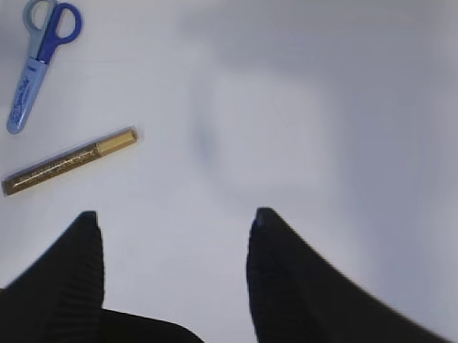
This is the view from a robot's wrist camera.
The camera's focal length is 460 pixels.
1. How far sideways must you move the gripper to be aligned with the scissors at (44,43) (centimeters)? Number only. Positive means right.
-10.5
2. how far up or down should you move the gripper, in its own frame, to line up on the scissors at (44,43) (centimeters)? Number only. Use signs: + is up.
-2.9
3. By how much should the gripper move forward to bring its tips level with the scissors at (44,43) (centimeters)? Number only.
29.9
